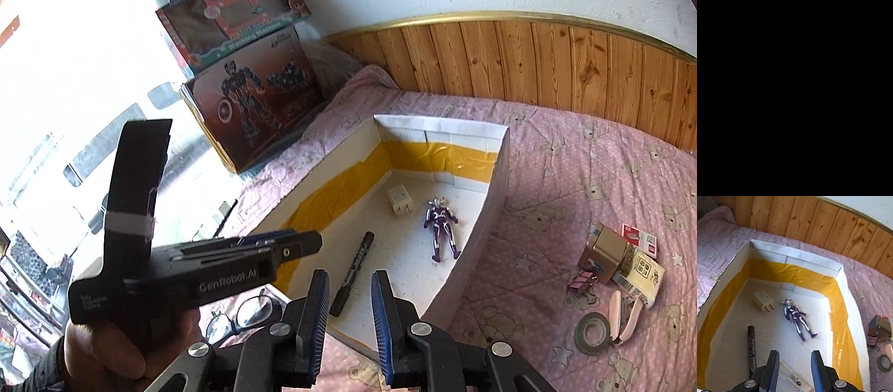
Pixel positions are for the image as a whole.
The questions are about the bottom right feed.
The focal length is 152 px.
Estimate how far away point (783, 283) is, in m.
0.39
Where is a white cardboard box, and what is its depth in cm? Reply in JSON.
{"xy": [795, 255], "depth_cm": 32.1}
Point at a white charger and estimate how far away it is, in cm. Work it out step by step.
Pixel: (762, 301)
Edges: (756, 292), (771, 310)
Size in the image = √((771 − 756)² + (310 − 292)²) = 23 px
Physical size ≈ 5.3 cm
Depth = focal length × physical size ÷ size in the image = 152 × 5.3 ÷ 23 = 35.0 cm
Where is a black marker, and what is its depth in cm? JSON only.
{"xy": [751, 346], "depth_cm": 26.5}
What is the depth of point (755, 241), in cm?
29.8
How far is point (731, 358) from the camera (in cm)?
25.4
